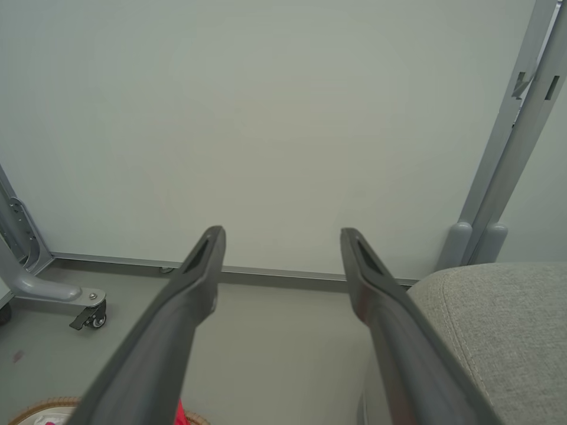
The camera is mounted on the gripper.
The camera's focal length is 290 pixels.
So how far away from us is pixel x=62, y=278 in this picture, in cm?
73.5 centimeters

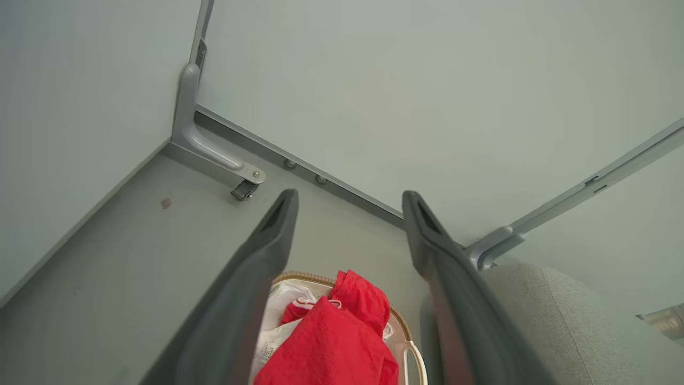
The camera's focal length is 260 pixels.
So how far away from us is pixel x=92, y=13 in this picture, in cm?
21.6 centimeters

